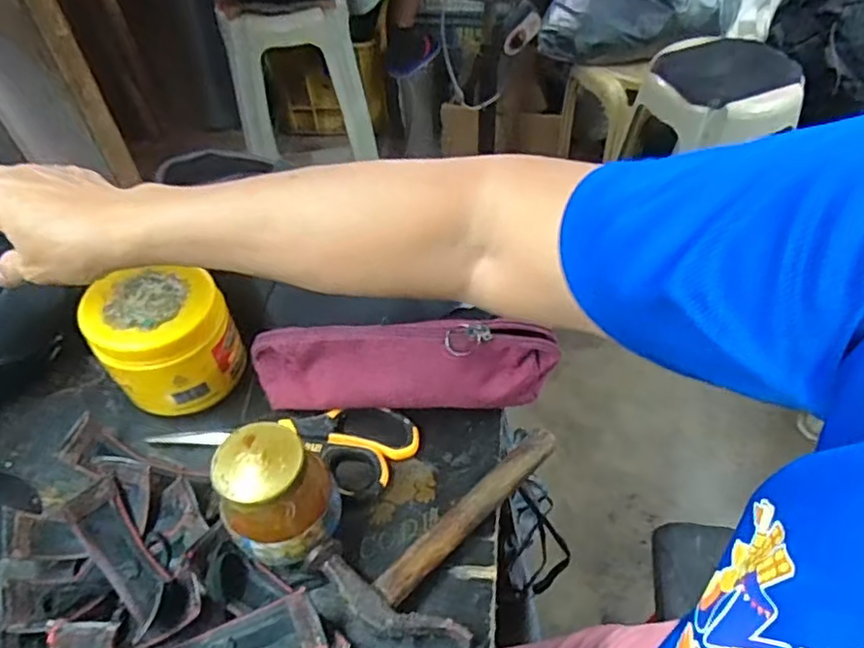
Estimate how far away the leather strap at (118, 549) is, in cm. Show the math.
Opposite edges: (83, 490), (155, 618)
Real size ≈ 9.7 cm
Size in pixels = √((155 − 83)² + (618 − 490)²) = 147 px
Focal length ≈ 630 px
Depth = focal length × real size ÷ size in pixels = 630 × 9.7 ÷ 147 = 41.6 cm
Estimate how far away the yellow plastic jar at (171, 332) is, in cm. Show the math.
Opposite edges: (84, 341), (243, 342)
Real size ≈ 12.2 cm
Size in pixels = √((243 − 84)² + (342 − 341)²) = 159 px
Depth = focal length × real size ÷ size in pixels = 630 × 12.2 ÷ 159 = 48.3 cm
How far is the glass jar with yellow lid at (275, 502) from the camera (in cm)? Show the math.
Opposite edges: (224, 440), (317, 546)
Real size ≈ 9.0 cm
Size in pixels = √((317 − 224)² + (546 − 440)²) = 141 px
Depth = focal length × real size ÷ size in pixels = 630 × 9.0 ÷ 141 = 40.2 cm
